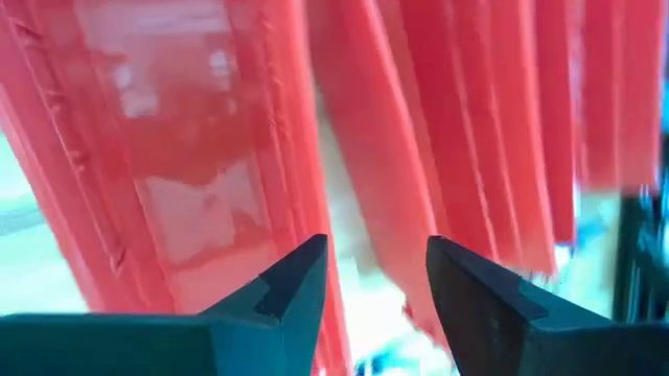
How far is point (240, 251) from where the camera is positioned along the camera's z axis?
0.781ft

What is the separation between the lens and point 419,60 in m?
0.251

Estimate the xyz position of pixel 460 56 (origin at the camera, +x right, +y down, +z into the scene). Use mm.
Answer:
(82, -90, 226)

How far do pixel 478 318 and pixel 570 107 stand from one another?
21.1 centimetres

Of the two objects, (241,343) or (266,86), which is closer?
(241,343)

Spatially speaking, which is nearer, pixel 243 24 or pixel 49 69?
pixel 49 69

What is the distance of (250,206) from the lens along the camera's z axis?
0.232m

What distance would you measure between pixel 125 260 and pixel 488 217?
0.251m

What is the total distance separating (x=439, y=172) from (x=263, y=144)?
0.146 m

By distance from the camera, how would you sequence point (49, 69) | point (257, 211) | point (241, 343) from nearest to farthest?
point (241, 343), point (49, 69), point (257, 211)

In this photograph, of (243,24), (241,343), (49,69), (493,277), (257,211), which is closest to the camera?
(241,343)

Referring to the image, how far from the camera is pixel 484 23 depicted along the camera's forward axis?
20.5cm

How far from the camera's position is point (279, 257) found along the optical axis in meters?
0.251

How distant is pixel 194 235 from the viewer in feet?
0.724

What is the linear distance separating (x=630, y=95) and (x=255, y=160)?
0.288 metres

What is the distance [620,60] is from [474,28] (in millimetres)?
135

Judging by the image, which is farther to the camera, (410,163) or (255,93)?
(255,93)

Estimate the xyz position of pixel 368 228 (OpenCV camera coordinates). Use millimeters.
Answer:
(26, 31, 283)

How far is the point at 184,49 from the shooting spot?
7.54 inches

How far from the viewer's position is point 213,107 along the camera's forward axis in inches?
8.12

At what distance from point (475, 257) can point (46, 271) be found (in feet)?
0.778

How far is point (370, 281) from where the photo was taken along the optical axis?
30.7 centimetres

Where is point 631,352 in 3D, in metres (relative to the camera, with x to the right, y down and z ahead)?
(0.032, 0.018, 0.037)
